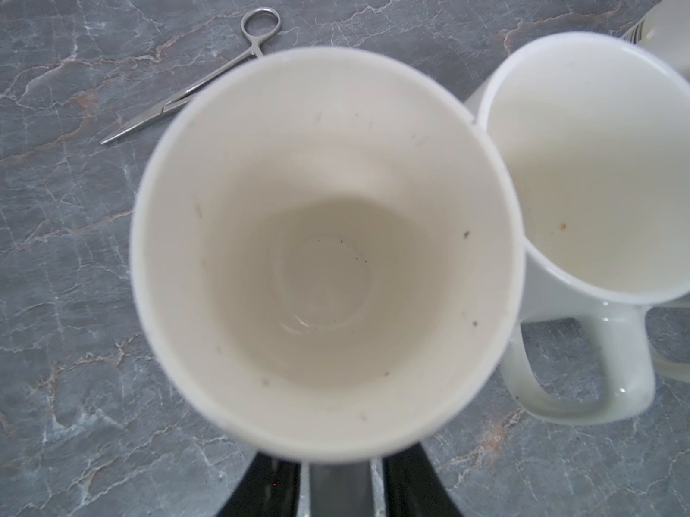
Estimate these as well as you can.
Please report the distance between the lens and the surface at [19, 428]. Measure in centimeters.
13.7 cm.
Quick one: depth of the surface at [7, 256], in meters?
0.148 m.
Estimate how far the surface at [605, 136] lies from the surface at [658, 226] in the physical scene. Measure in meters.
0.035 m.
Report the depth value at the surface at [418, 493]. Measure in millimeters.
68 mm.
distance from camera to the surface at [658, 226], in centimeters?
9.4 cm.
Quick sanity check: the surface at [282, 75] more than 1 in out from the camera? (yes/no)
Yes.
